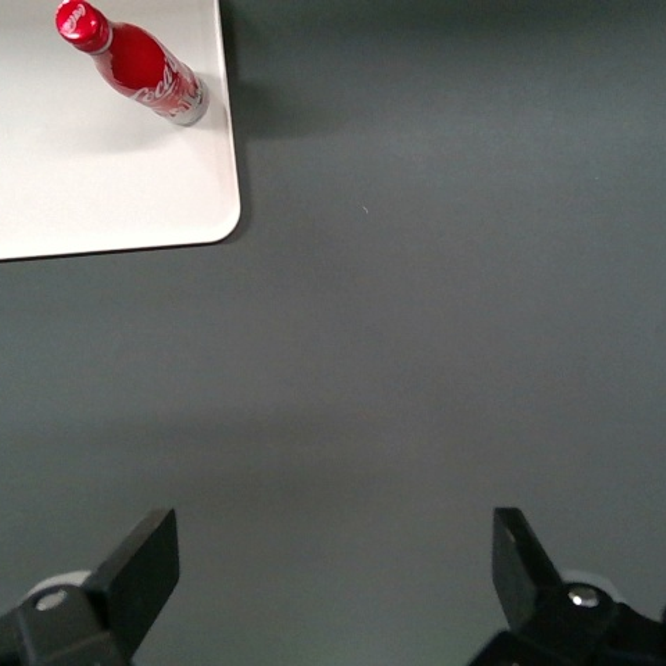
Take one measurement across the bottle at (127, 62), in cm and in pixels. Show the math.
Real size ≈ 4.9 cm
Edges: (109, 84), (151, 36)
Apparent size = √((151 − 109)² + (84 − 36)²) = 64 px
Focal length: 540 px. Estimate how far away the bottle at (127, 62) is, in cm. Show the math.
Distance from the camera = focal length × real size / apparent size = 540 × 4.9 / 64 = 41.3 cm
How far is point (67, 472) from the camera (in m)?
0.58
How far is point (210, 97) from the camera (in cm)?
51.6
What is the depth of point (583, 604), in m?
0.09
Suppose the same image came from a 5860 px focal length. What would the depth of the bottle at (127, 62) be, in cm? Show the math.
Distance from the camera = focal length × real size / apparent size = 5860 × 4.9 / 64 = 448.7 cm
